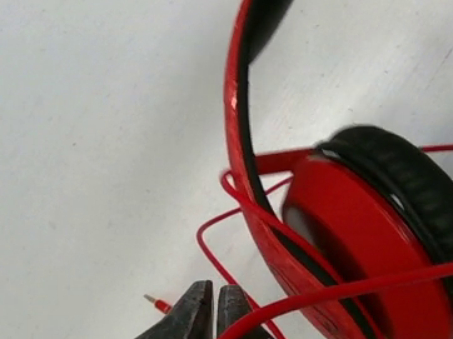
Query: Relative to the black earpad at 383,159, is steering to the right a move away from or toward it?
Result: toward
Query: Zoomed in at the top of this image and scrolling down, which of the black earpad at 383,159 or the headphones at 377,210 comes into view first?
Result: the black earpad
Query: Treating the picture as a map oriented with south at the top, which is further south: the headphones at 377,210 or the black earpad at 383,159?
Result: the black earpad
